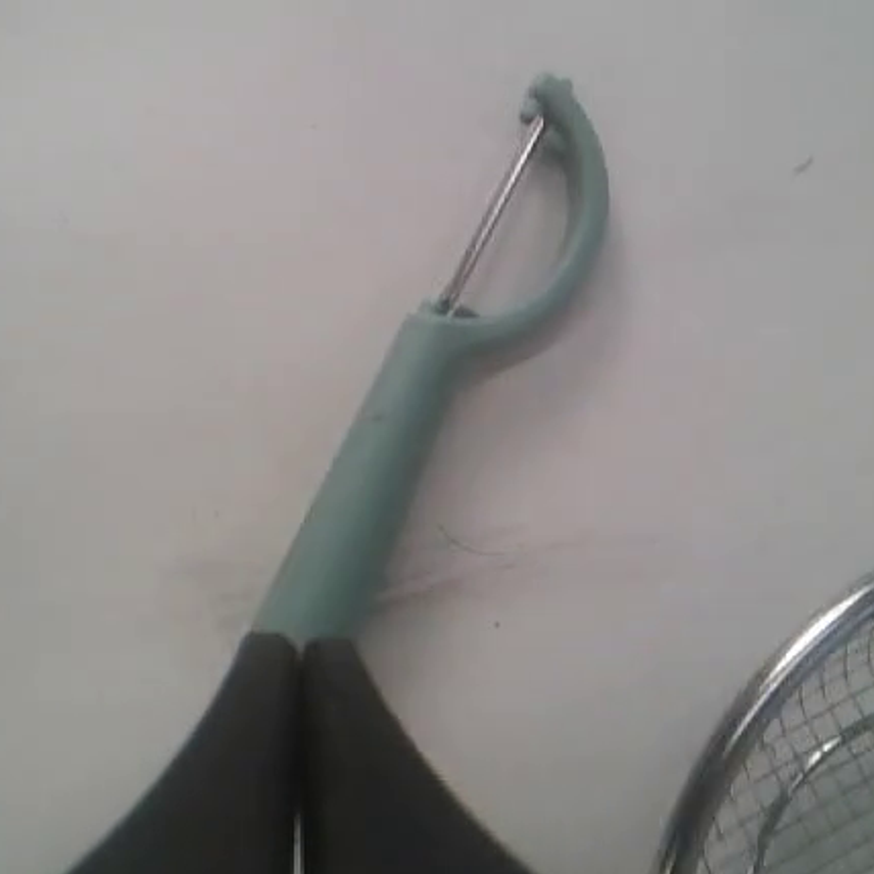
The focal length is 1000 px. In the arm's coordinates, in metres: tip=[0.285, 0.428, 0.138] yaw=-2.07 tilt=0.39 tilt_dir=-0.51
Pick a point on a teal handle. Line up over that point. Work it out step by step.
Teal handle: at (325, 587)
Spot straight below the gripper: (294, 615)
Offset right in the image ≈ 0.008 m
Offset up in the image ≈ 0.007 m
Image right, in the arm's axes = (cos(yaw), sin(yaw)) = (cos(-2.07), sin(-2.07)) = (-0.479, -0.878)
Image up, in the arm's axes = (-sin(yaw), cos(yaw)) = (0.878, -0.479)
Move = offset right × image right + offset up × image up = 0.008 × (-0.479, -0.878) + 0.007 × (0.878, -0.479) = (0.002, -0.010) m
Target = tip + move = (0.285, 0.428) + (0.002, -0.010) = (0.287, 0.418) m
Distance to move = √(0.002² + (-0.010)²) = 0.010 m
Lined up before moving (within 0.02 m)? 0.010 < 0.02, so yes
